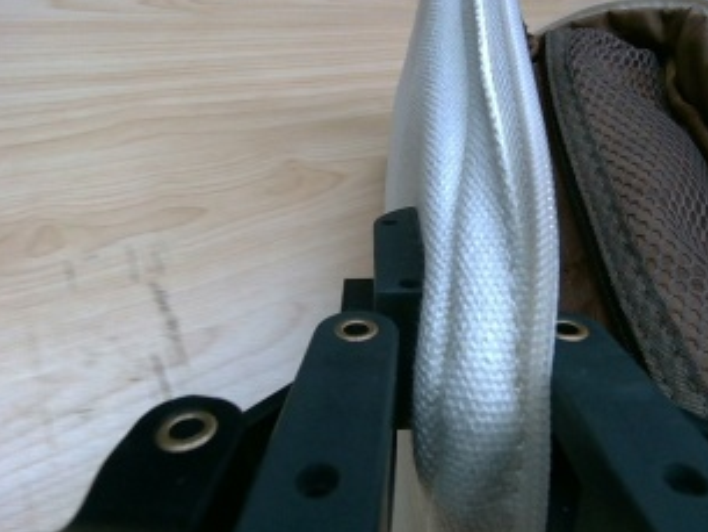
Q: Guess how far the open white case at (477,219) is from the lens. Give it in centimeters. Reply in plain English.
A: The camera sees the open white case at (477,219) at a depth of 8.8 cm.
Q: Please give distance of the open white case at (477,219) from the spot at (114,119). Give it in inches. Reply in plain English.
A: The open white case at (477,219) and the spot at (114,119) sit about 8.4 in from each other.
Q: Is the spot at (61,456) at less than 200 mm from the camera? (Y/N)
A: Y
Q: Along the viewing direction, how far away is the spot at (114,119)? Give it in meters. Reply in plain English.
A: The estimated depth of the spot at (114,119) from the camera is 0.243 m.
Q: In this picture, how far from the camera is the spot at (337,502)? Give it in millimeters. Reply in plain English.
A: The depth of the spot at (337,502) is 50 mm.
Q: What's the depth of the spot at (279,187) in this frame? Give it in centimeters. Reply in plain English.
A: From the viewpoint of this photo, the spot at (279,187) is 23.5 cm away.
